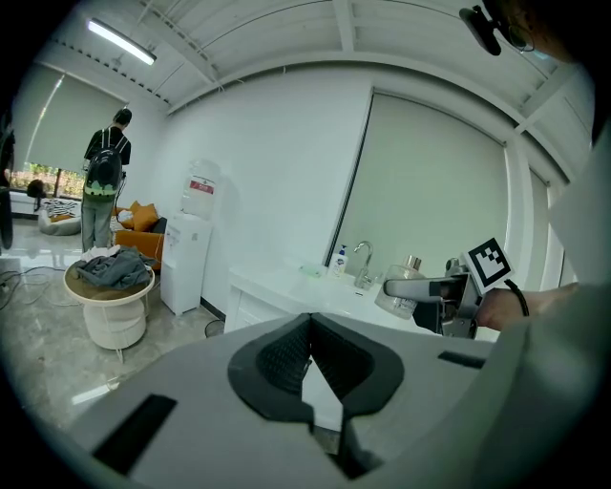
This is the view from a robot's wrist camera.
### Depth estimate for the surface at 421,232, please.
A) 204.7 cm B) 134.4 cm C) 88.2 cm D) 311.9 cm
C

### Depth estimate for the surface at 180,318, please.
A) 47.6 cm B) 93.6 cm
B

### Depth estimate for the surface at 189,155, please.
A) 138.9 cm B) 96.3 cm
A

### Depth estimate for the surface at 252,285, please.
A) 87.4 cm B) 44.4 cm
B

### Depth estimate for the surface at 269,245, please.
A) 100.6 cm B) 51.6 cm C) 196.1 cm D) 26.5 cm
A

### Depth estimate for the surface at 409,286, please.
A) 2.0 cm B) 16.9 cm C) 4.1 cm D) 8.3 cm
B

